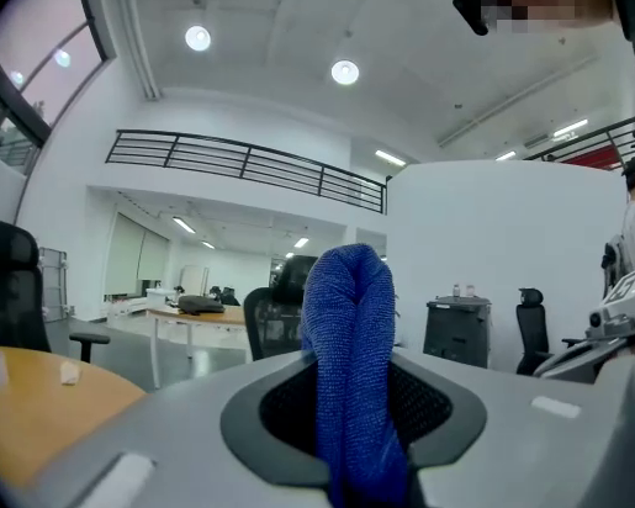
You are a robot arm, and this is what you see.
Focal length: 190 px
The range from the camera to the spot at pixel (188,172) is 3.00 meters.
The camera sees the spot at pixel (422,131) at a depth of 4.35 meters.
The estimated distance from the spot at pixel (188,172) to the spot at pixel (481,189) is 4.70 meters.
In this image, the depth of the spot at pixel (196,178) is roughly 3.03 meters.
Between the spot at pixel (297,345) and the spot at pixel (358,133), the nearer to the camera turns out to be the spot at pixel (297,345).
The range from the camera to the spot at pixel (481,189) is 1.80 meters.
